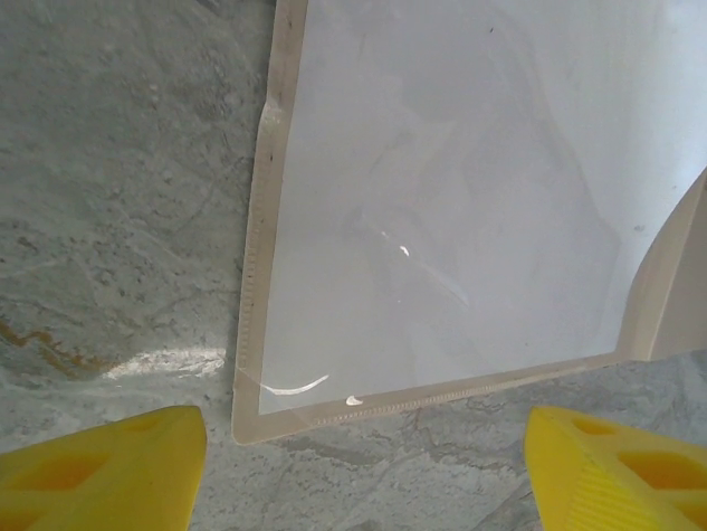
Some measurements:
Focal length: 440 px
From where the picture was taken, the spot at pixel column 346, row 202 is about 13.1 centimeters away.
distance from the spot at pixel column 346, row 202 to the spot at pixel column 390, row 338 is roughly 5.2 centimeters
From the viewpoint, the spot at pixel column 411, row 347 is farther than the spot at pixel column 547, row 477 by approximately 7.8 centimeters.
